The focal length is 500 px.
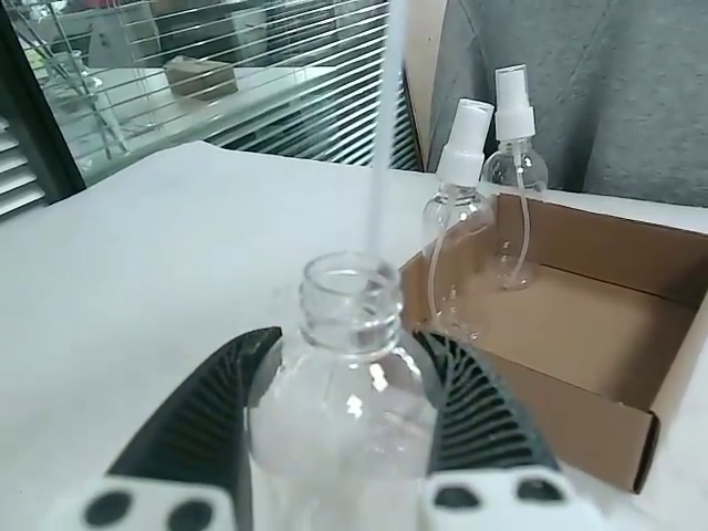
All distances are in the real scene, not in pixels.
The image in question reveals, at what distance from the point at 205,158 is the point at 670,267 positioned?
631mm

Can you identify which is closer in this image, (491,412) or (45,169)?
(491,412)

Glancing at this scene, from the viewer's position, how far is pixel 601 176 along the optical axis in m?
0.53

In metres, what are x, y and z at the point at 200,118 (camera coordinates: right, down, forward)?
(-0.302, -0.274, 0.933)

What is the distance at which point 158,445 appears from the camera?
0.279 ft

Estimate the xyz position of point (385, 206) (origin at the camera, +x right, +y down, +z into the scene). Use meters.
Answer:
(0.026, -0.068, 0.566)

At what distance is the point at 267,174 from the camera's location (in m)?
0.68

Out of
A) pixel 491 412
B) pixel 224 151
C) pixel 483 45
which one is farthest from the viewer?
pixel 224 151

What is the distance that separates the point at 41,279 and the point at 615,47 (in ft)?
1.98

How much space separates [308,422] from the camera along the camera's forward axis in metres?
0.11

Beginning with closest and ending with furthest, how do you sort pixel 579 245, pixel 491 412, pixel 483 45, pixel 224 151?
pixel 491 412 < pixel 579 245 < pixel 483 45 < pixel 224 151

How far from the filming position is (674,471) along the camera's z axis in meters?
0.26

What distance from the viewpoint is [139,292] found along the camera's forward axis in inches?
18.28

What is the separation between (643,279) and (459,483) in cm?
34.9

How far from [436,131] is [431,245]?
1.220 feet

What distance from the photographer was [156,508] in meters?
0.07

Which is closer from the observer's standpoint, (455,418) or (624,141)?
(455,418)

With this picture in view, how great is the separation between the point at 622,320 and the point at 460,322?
0.11 m

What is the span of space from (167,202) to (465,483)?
624mm

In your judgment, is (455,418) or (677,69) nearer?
(455,418)

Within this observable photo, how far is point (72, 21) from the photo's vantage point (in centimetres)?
73.5

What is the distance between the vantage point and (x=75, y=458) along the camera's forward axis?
309mm

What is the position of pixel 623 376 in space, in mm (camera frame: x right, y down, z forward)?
(165, 70, 316)
